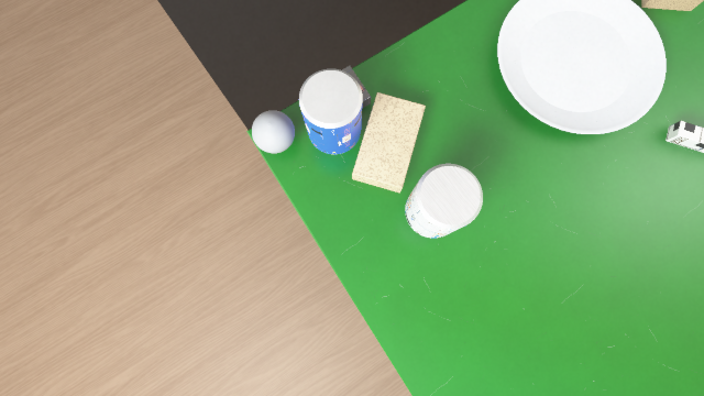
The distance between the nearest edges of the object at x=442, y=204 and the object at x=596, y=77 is 6.0 inches.
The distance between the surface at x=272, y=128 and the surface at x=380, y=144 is 5.5 inches.
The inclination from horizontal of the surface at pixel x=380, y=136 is 0 deg.
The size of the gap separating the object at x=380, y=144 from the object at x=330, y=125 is 0.3 inches.
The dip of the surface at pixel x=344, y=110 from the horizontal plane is 0 deg.
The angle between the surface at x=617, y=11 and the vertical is 67 deg.
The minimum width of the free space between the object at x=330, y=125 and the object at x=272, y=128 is 0.6 inches.
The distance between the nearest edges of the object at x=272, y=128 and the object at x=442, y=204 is 6.7 inches.
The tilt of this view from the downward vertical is 11 deg.
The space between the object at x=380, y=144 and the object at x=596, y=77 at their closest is 4.7 inches.
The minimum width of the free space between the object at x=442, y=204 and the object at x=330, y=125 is 4.0 inches.
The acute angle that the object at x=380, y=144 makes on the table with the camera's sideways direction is 73 deg.
